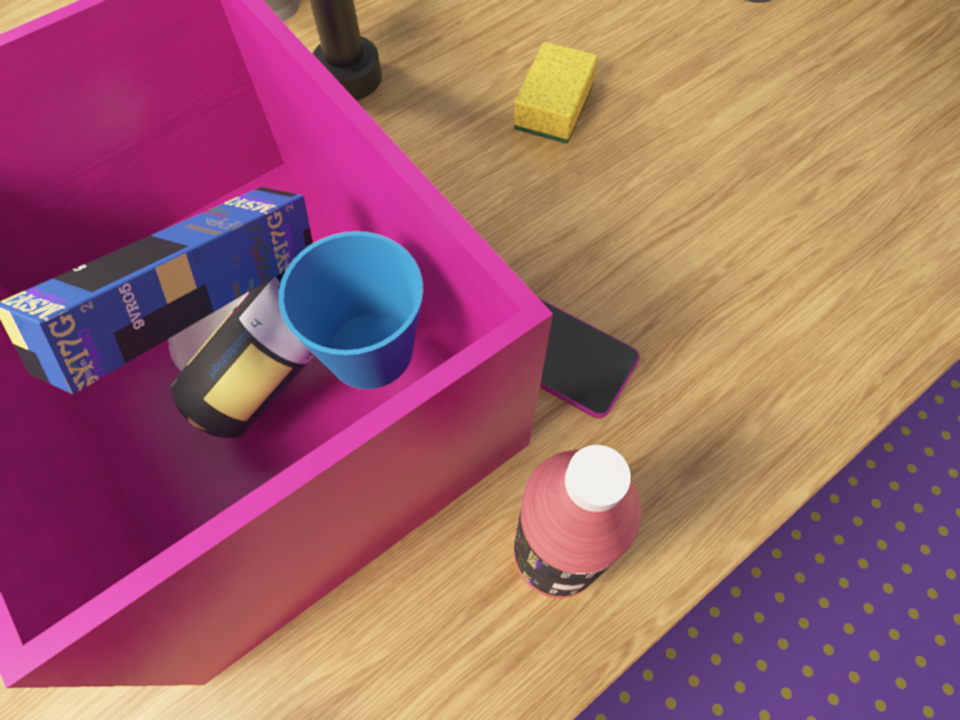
From where this photo was taken, how far away is the box at 154,288? (Unit: centimetres)
37 cm

How far into the scene is the bottle at 575,520, counting from the camera? (Unit: centimetres)
35 cm

Compute the norm of the vector from the jar at 241,366 to the box at 154,288. (Unit: centimetres)
12 cm

Looking at this photo, what's the depth of the spot at pixel 75,3? (Unit: centimetres)
47 cm

